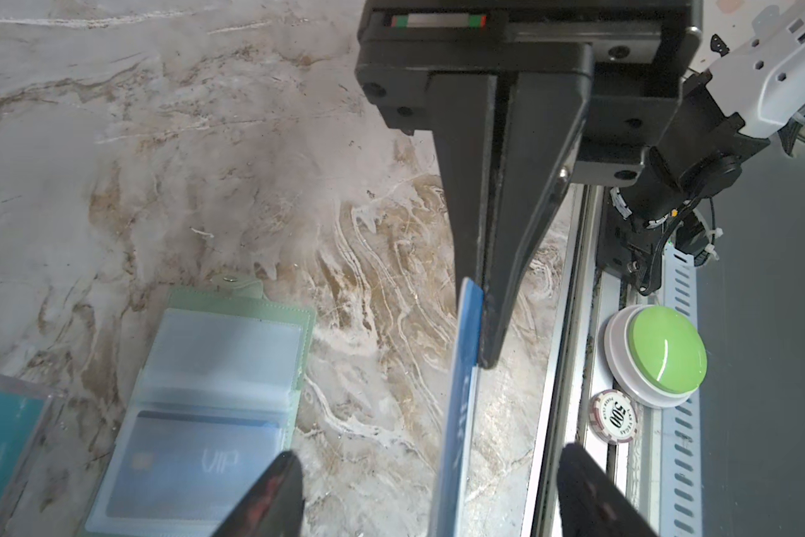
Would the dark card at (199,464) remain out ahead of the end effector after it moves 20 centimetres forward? No
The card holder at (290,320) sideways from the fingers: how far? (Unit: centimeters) 10.1 centimetres to the left
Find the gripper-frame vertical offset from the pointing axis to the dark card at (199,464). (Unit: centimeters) 15.0 centimetres down
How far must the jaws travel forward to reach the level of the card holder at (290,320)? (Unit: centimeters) 20.2 centimetres
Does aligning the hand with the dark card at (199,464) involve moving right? No
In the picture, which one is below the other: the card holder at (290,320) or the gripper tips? The gripper tips
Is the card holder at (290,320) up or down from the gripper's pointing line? Down
